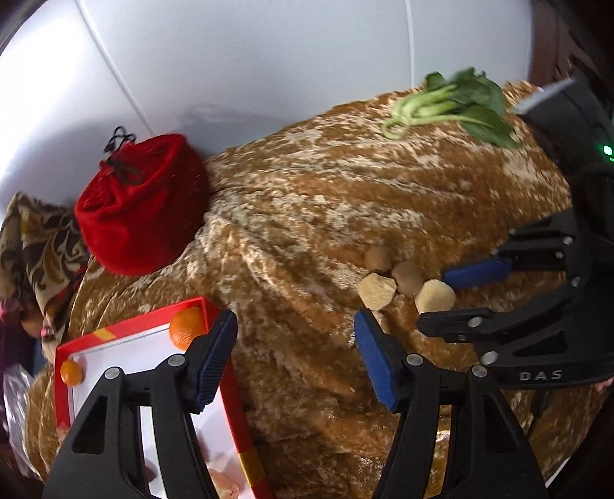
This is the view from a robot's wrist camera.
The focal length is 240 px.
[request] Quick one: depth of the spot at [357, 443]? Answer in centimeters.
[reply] 10.5 centimeters.
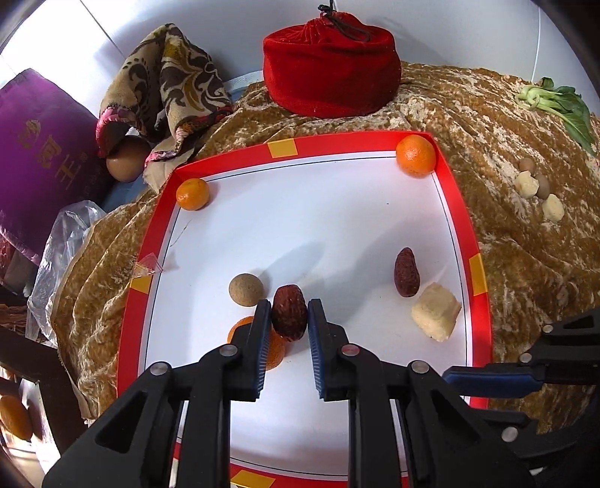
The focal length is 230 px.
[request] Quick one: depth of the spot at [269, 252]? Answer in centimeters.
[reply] 17.2 centimeters.
